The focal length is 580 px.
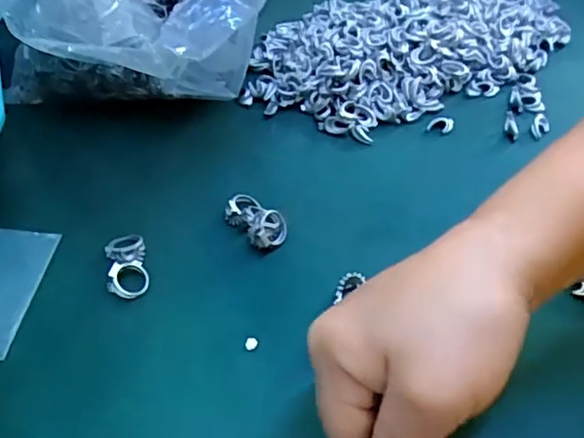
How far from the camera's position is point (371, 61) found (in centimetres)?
42.0

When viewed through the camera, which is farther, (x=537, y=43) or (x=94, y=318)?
(x=537, y=43)

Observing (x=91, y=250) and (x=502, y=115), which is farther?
(x=502, y=115)

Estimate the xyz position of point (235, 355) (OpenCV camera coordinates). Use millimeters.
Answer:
(-29, 69, 294)

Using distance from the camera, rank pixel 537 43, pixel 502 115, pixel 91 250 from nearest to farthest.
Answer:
pixel 91 250, pixel 502 115, pixel 537 43

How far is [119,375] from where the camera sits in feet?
0.93

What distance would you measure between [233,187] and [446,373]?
0.686ft

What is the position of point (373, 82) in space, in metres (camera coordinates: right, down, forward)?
(0.059, -0.099, 0.421)

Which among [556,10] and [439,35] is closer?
[439,35]

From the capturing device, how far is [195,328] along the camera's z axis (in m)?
0.30

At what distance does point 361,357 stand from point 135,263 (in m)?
0.17

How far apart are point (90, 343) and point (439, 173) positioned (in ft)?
0.79

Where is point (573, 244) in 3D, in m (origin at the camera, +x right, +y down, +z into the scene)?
(0.101, 0.009, 0.208)

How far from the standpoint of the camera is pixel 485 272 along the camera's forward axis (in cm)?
20.1

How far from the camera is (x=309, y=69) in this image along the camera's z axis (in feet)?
1.39

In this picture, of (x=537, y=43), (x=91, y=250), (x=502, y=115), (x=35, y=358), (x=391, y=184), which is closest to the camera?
(x=35, y=358)

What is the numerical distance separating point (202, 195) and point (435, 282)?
19.7 cm

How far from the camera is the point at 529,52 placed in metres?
0.46

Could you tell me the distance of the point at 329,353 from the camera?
0.21 metres

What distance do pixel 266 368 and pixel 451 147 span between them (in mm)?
208

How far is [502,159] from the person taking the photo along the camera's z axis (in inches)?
15.36

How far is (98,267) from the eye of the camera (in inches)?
12.80

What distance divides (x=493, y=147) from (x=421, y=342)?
245 mm
